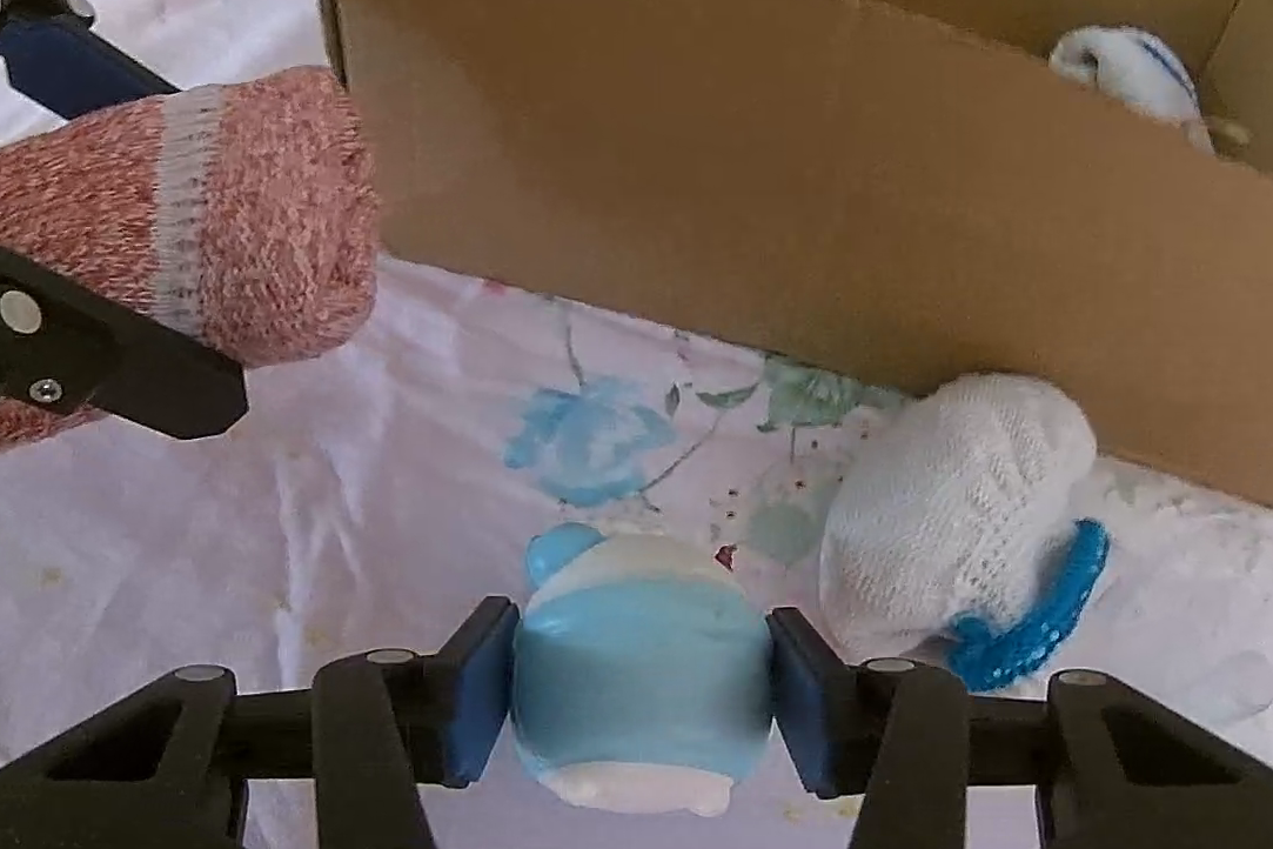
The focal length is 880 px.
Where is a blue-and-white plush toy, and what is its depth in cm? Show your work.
Pixel: (644, 655)
Opposite edges: (515, 657), (771, 691)
Span in the image = √((771 - 515)² + (691 - 657)²) = 258 px
True span ≈ 3.7 cm
Depth = focal length · true span / span in the image = 880 · 3.7 / 258 = 12.6 cm
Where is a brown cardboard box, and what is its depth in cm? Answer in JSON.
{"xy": [689, 34], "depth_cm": 15.3}
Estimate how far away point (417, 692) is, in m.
0.098
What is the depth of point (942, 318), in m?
0.197
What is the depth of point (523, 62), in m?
0.169
